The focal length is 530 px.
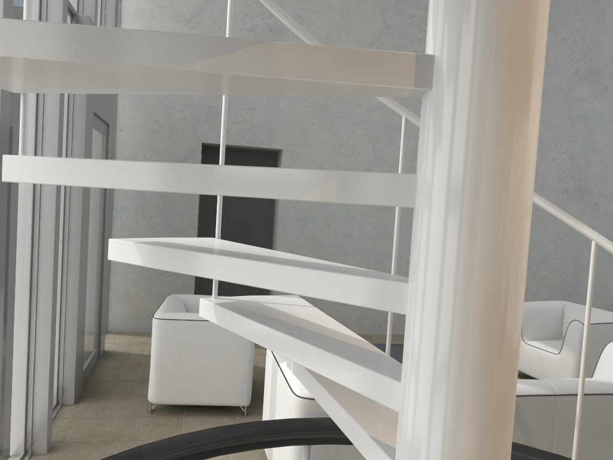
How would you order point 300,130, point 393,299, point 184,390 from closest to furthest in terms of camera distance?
point 393,299 → point 184,390 → point 300,130

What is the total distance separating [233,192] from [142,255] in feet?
1.63

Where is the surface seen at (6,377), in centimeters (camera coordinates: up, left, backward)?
(-73, 149, -264)

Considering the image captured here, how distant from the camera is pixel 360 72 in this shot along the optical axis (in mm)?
888

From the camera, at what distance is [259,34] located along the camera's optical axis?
5.83 metres

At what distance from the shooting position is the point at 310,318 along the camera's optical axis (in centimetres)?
154

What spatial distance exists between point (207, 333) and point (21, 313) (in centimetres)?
120

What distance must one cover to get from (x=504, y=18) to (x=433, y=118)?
0.60 feet

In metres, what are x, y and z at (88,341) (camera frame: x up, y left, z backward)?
(-0.92, 1.80, -4.39)

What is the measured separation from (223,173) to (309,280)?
0.92ft

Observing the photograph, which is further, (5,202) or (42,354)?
(42,354)

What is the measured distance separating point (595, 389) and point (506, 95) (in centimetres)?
236

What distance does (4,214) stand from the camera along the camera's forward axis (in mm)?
2154

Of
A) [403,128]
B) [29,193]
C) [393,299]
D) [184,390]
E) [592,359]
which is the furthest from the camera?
[592,359]

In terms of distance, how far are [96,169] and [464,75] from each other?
748mm

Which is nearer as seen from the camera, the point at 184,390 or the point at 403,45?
the point at 184,390

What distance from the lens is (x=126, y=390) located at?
4.09 meters

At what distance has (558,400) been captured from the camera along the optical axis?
8.47 ft

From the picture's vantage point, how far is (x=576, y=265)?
22.6 ft

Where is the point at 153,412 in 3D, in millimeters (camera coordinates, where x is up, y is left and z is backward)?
(-1274, 1066, -3699)

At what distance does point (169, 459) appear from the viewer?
1766 millimetres

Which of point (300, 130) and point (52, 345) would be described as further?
point (300, 130)

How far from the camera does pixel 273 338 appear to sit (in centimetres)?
139
